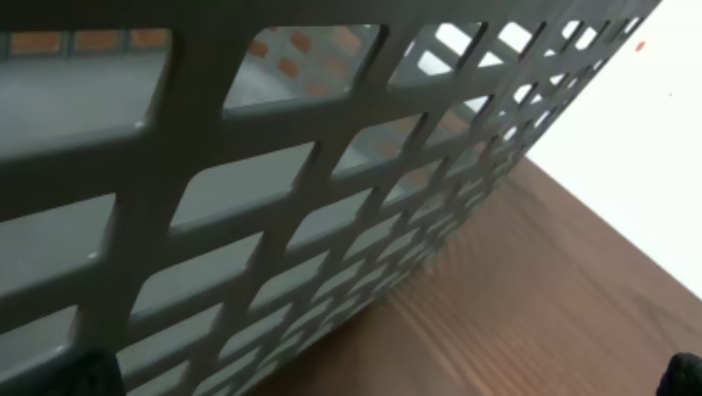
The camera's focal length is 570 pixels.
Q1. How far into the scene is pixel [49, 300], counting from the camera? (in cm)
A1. 8.7 cm.

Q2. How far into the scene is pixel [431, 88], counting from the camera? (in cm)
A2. 13.6 cm.

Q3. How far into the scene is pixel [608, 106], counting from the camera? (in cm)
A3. 59.7 cm.

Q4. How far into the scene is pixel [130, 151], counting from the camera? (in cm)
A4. 7.6 cm.

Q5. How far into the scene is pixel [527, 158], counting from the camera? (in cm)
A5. 65.3 cm.

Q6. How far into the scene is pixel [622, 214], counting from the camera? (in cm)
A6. 61.2 cm.

